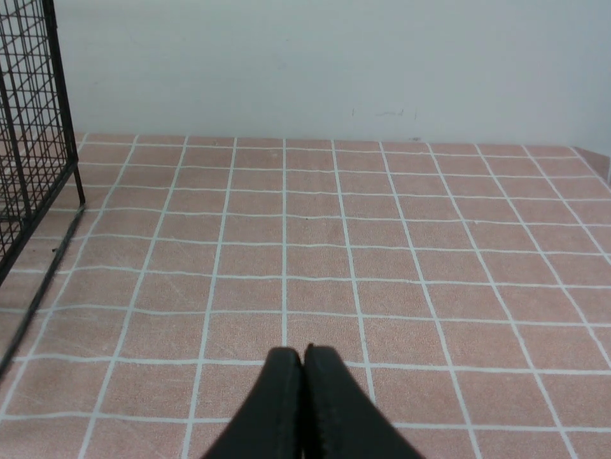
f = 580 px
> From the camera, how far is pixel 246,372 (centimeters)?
Roughly 32.5 cm.
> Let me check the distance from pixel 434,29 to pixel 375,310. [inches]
Looks like 11.7 in.
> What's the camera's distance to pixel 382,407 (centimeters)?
31.2 cm.
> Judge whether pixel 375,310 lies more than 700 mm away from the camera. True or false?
False
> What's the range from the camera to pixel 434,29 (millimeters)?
Estimated at 544 mm.
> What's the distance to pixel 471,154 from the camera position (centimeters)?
Maybe 58.4 cm.
